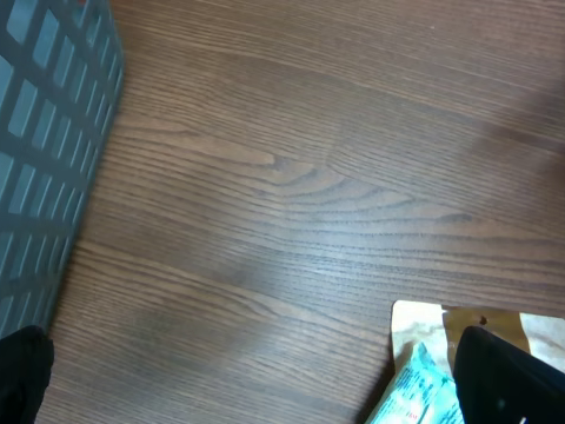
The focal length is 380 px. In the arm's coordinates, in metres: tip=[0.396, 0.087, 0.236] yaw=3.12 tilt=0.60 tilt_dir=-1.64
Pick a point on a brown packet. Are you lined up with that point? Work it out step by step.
Brown packet: at (430, 323)
Where the gripper would land if it went straight down: (235, 291)
Gap right in the image: about 0.173 m
Gap up in the image: about -0.026 m
Image right, in the arm's axes = (cos(yaw), sin(yaw)) = (cos(3.12), sin(3.12)) = (-1.000, 0.022)
Image up, in the arm's axes = (-sin(yaw), cos(yaw)) = (-0.022, -1.000)
Move = gap right * image right + gap up * image up = 0.173 * (-1.000, 0.022) + (-0.026) * (-0.022, -1.000) = (-0.172, 0.030) m
Target = tip + move = (0.396, 0.087) + (-0.172, 0.030) = (0.224, 0.117) m
Length of the move = sqrt((-0.172)^2 + 0.030^2) = 0.175 m
Lined up (within 0.02 m)? 0.175 >= 0.02, so no
